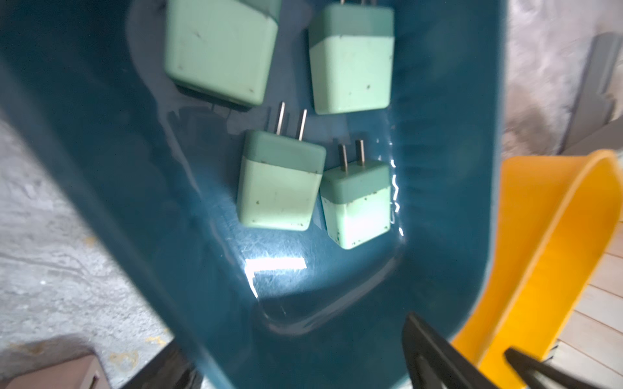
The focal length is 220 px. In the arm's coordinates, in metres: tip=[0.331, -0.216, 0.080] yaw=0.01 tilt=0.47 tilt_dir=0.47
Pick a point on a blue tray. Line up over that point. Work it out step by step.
Blue tray: at (438, 101)
Going straight down, the gripper lands at: (272, 258)
Gap right in the image ≈ 0.093 m
Gap up in the image ≈ 0.091 m
Image right, in the arm's axes = (cos(yaw), sin(yaw)) = (cos(0.01), sin(0.01)) = (1.000, 0.010)
Image up, in the arm's axes = (-sin(yaw), cos(yaw)) = (-0.010, 1.000)
Move = gap right × image right + gap up × image up = 0.093 × (1.000, 0.010) + 0.091 × (-0.010, 1.000) = (0.092, 0.092) m
Goal = tip + move = (0.331, -0.216) + (0.092, 0.092) = (0.423, -0.124) m
Length of the move = √(0.092² + 0.092²) = 0.130 m
Lined up already (within 0.02 m)? 0.130 ≥ 0.02, so no
